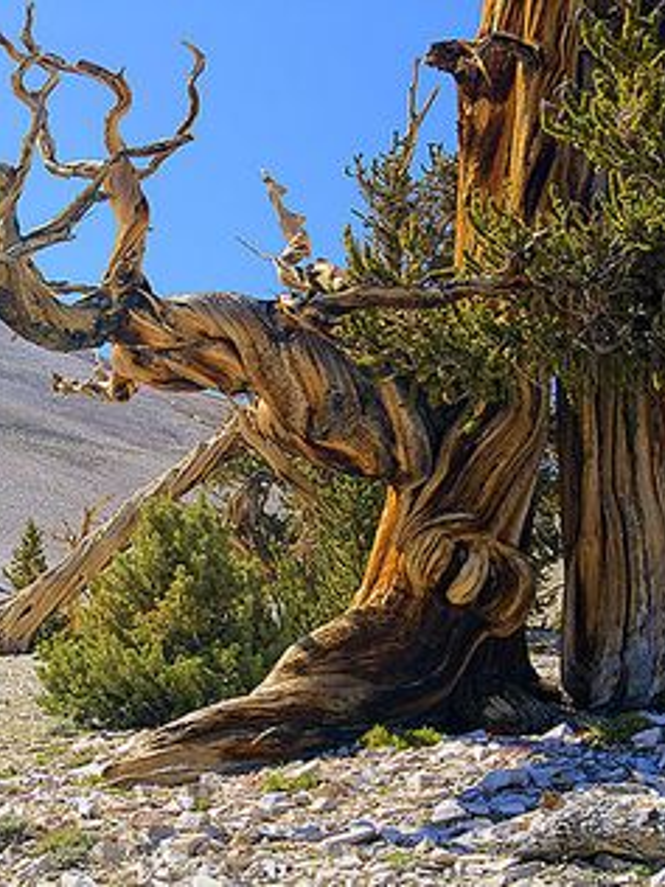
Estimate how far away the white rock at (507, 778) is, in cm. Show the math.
Endpoints: (476, 784), (529, 774)
Actual span ≈ 25.8 cm
Span in the image = √((529 − 476)² + (784 − 774)²) = 54 px
Focal length ≈ 1230 px
Distance = focal length × actual span / span in the image = 1230 × 25.8 / 54 = 587.7 cm
